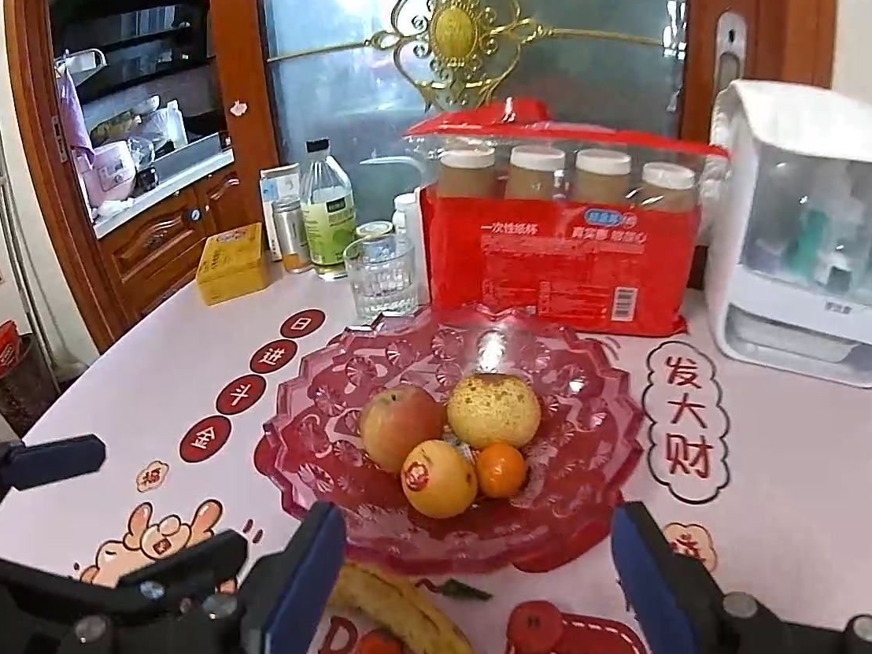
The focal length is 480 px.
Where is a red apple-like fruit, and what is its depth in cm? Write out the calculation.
Position in the image: (404, 417)
Opposite edges: (366, 450), (430, 396)
Apparent size = sqrt((430 - 366)^2 + (450 - 396)^2) = 84 px
Real size: about 6.5 cm
Distance from the camera = focal length * real size / apparent size = 480 * 6.5 / 84 = 37.1 cm
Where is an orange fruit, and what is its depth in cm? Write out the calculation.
Position in the image: (500, 467)
Opposite edges: (501, 442), (501, 497)
Apparent size = 497 - 442 = 55 px
Real size: about 4.0 cm
Distance from the camera = focal length * real size / apparent size = 480 * 4.0 / 55 = 34.9 cm
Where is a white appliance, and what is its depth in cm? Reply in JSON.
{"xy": [836, 204], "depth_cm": 34.9}
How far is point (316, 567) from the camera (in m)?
0.095
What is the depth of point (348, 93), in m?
0.599
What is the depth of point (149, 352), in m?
0.541
